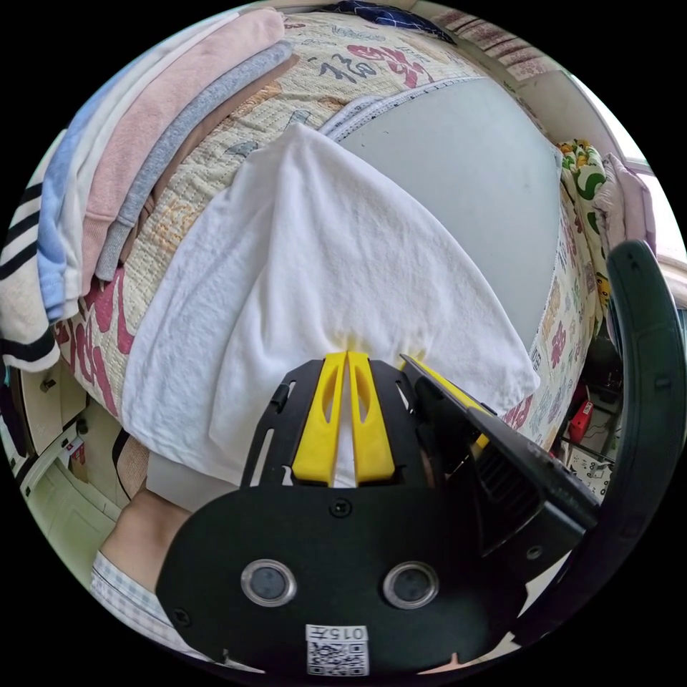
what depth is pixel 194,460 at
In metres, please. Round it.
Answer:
0.17
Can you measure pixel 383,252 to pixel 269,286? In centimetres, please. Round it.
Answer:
11
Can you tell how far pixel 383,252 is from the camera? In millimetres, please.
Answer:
178
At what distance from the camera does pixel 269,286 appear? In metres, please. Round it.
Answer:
0.16
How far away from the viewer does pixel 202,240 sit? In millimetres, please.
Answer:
142
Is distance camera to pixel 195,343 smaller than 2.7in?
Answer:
no
